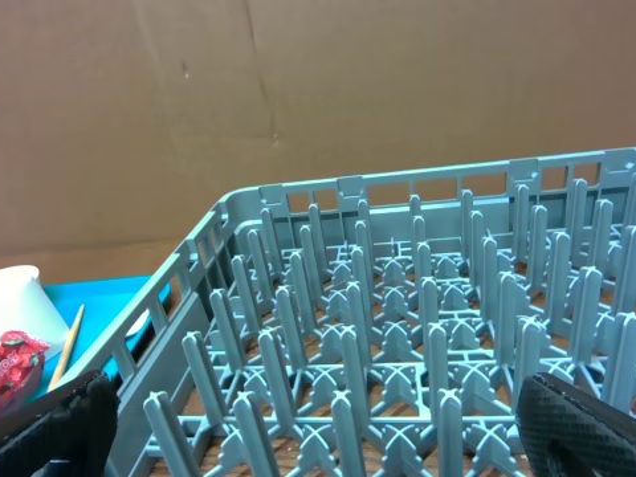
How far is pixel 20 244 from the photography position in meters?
0.717

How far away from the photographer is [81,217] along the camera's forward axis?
680 mm

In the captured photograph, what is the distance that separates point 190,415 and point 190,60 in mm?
435

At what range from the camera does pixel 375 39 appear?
1.698 ft

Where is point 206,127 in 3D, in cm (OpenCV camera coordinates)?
(-15.4, -15.3, 59.1)

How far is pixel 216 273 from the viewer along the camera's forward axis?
416mm

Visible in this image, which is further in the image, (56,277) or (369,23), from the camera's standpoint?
(56,277)

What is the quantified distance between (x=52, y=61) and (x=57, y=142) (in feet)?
0.373

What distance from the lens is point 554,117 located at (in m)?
0.533

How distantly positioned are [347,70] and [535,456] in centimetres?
51.6

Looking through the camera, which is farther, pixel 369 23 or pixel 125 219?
pixel 125 219

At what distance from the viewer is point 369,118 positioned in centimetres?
56.0

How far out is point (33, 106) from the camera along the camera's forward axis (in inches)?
23.96

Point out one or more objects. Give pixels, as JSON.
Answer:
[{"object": "grey plastic rack", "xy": [427, 330]}]

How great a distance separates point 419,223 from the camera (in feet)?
1.424

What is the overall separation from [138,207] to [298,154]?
0.877 ft

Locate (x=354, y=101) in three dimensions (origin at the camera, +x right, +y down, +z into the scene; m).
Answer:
(0.047, -0.177, 0.552)

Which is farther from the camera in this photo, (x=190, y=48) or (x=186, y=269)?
(x=190, y=48)
